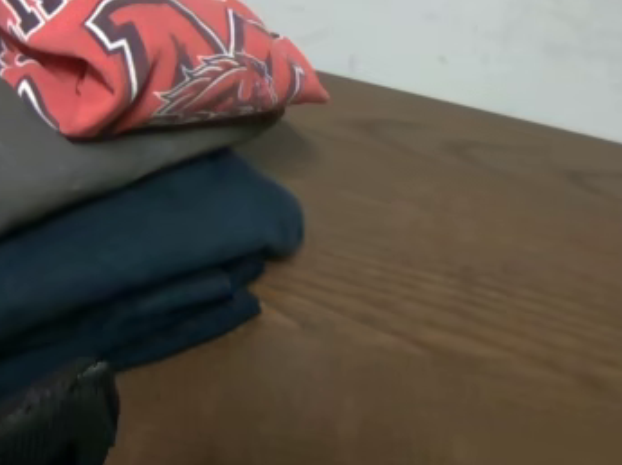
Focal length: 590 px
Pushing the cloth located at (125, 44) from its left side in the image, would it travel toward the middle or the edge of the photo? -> the middle
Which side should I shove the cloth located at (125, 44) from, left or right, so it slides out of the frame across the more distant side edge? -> left
